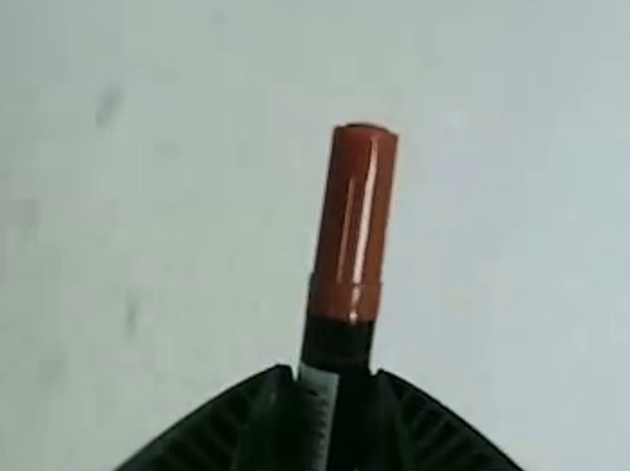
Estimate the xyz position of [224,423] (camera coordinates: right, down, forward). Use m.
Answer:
(-0.013, 0.028, 0.120)

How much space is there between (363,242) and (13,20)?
0.788 feet

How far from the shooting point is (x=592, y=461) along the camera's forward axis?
33.9 cm

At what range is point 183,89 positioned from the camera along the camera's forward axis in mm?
329

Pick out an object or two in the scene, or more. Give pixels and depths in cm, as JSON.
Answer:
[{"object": "pen", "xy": [360, 222], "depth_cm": 12.9}]

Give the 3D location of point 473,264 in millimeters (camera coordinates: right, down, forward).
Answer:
(68, 12, 343)

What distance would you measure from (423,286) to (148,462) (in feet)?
0.777

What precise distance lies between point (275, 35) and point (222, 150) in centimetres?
5.4

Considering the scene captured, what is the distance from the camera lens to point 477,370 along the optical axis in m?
0.337

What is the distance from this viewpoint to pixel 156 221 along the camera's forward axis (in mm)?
317

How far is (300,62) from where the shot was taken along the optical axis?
1.118 ft

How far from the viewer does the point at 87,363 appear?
30.3 centimetres

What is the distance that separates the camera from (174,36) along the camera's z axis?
332mm

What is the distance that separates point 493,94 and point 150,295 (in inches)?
6.71

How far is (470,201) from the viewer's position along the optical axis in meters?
0.347
